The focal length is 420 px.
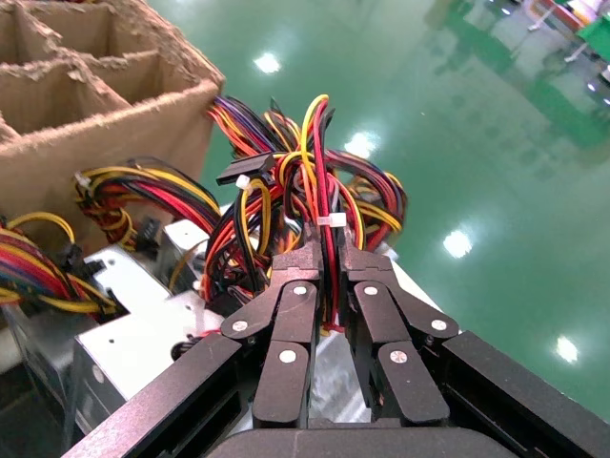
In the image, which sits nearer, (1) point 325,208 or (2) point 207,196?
(1) point 325,208

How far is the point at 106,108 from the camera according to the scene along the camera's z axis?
36.4 centimetres

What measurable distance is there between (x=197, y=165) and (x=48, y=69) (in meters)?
0.16

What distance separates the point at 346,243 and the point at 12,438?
0.34m

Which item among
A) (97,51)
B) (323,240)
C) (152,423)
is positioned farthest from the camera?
(97,51)

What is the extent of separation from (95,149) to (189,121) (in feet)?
0.33

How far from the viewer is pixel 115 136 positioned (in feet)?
1.09

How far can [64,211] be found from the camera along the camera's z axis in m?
0.33

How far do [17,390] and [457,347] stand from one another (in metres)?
0.37

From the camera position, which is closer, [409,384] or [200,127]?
[409,384]

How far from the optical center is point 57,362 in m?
0.24

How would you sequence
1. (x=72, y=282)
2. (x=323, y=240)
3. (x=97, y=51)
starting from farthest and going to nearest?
1. (x=97, y=51)
2. (x=72, y=282)
3. (x=323, y=240)

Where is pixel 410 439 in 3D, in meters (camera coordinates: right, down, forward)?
(0.016, 0.033, 0.064)

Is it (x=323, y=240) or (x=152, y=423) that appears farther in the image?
(x=323, y=240)

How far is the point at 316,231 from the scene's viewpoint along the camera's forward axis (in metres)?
0.15

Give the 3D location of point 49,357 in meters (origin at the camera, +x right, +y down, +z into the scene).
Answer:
(-0.152, 0.076, 0.243)

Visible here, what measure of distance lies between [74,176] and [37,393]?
184 mm

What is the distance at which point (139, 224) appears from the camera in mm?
378

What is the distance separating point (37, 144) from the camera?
0.28 metres

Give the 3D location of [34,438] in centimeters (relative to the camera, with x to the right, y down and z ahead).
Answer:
(-21.7, 16.8, 32.6)

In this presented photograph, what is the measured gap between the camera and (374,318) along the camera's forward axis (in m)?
0.10

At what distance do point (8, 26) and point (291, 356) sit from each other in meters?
0.45

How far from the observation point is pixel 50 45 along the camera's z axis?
1.214ft
